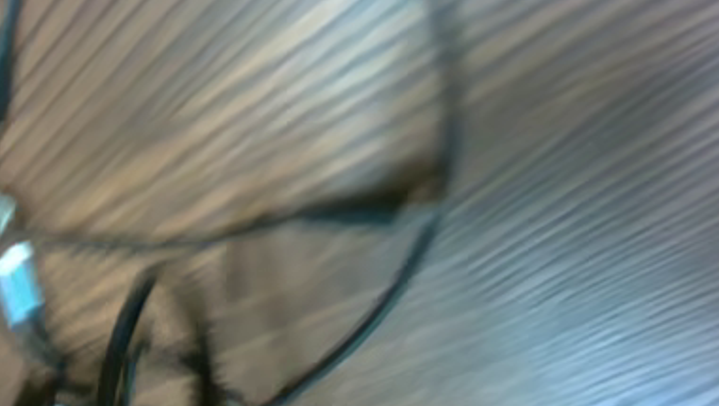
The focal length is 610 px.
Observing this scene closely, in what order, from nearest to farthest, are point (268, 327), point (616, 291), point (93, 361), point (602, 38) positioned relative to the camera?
point (602, 38) < point (616, 291) < point (268, 327) < point (93, 361)

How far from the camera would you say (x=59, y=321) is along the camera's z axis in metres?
0.25

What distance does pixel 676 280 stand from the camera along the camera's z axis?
0.20m

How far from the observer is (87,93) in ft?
0.71

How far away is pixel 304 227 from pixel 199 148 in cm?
4.7

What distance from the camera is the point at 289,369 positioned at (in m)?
0.24

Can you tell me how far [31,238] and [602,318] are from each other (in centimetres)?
21.8

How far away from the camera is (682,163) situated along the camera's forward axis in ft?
0.62

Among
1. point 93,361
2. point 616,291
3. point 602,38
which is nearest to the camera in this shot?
point 602,38

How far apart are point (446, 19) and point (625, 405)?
140 mm

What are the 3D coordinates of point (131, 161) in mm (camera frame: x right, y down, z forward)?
(-86, -16, 221)

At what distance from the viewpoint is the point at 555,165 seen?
0.20 metres

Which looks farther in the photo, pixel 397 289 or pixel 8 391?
pixel 8 391

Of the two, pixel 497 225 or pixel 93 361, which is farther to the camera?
pixel 93 361

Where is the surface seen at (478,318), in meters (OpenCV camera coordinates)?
(0.040, 0.039, 0.215)

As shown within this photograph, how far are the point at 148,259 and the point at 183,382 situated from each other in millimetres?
55

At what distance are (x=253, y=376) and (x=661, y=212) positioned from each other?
0.505 ft

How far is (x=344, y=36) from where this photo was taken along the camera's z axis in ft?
0.64

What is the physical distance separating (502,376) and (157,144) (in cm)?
14.8

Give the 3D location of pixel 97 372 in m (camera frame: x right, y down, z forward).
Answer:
(-0.115, 0.075, 0.255)

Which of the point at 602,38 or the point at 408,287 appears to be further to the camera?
the point at 408,287

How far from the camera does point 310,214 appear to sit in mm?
214

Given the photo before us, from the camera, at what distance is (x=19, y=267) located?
0.808 ft
